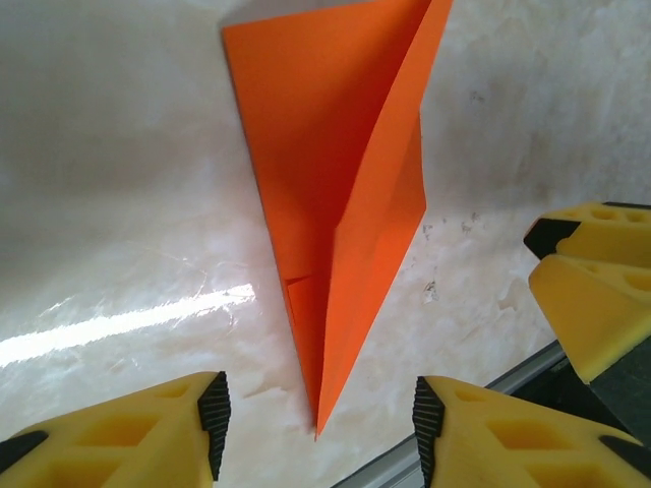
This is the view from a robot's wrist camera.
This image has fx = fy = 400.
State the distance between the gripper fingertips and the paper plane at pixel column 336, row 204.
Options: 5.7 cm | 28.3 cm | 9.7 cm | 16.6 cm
9.7 cm
